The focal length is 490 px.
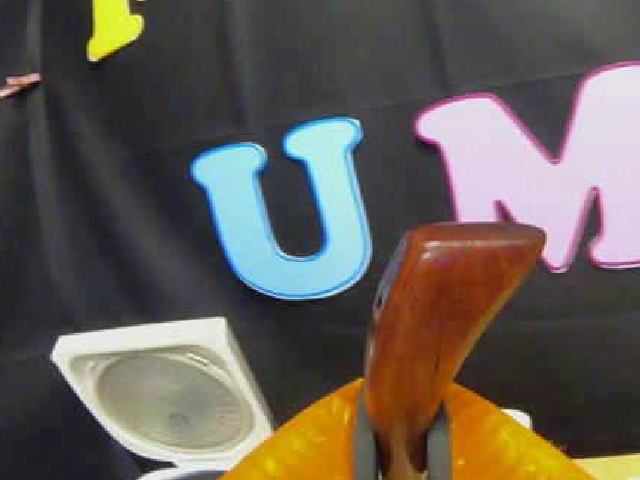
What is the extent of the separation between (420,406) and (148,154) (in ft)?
2.94

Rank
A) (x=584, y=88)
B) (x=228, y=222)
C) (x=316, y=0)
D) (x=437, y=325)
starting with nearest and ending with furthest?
(x=437, y=325) < (x=584, y=88) < (x=316, y=0) < (x=228, y=222)

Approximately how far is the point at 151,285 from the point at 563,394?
2.638ft

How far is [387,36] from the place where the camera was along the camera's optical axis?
0.64 metres

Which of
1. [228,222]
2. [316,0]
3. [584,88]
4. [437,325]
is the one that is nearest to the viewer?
[437,325]

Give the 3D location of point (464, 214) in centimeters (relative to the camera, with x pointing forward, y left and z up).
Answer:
(65.3, -20.4, 3.9)

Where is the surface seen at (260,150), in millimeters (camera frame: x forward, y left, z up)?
(783, 103, 167)

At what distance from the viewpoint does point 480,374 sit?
2.274 feet

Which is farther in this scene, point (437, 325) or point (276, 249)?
point (276, 249)

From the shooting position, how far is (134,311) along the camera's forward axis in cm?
99.8

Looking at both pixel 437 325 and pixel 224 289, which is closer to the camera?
pixel 437 325

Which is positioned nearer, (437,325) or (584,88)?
(437,325)

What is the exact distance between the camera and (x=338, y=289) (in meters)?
0.79

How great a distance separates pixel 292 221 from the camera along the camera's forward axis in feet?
2.60

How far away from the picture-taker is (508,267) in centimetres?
8.6

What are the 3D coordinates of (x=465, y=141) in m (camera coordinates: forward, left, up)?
(0.623, -0.201, 0.152)

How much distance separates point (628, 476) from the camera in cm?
48.0

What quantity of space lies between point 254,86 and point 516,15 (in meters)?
0.44

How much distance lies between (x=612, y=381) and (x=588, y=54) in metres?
0.55

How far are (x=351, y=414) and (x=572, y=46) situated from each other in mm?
602

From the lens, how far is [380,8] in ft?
2.10

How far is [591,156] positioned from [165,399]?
0.64 meters

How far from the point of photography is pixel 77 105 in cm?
93.4
